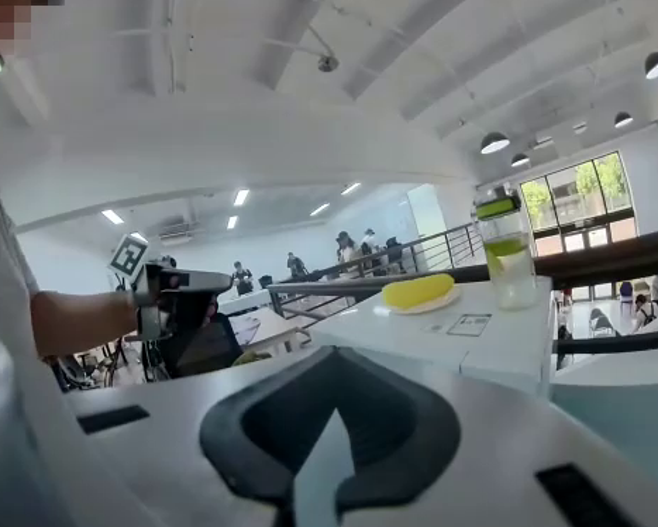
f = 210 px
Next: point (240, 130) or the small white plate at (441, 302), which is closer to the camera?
small white plate at (441, 302)
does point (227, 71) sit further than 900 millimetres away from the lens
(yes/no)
yes
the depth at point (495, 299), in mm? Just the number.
302
